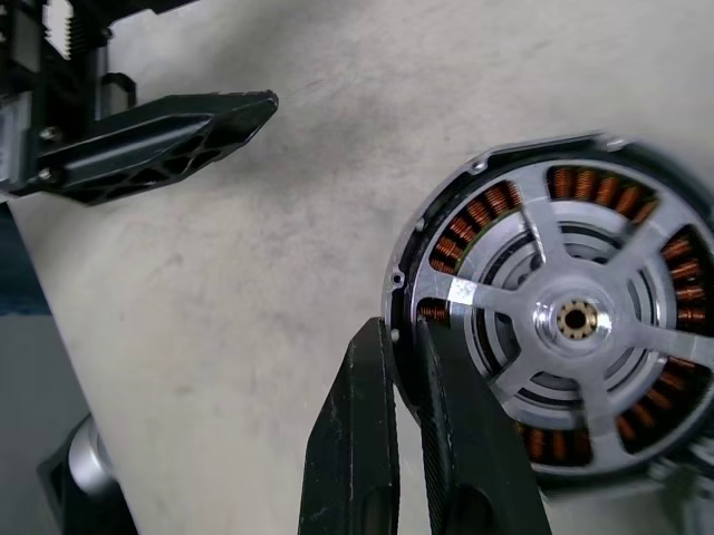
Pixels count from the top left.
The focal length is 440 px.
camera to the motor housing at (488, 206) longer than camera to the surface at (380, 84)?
nope
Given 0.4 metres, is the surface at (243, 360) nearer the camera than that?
yep
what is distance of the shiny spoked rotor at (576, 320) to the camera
0.090 metres
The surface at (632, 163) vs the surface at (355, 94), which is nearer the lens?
the surface at (632, 163)
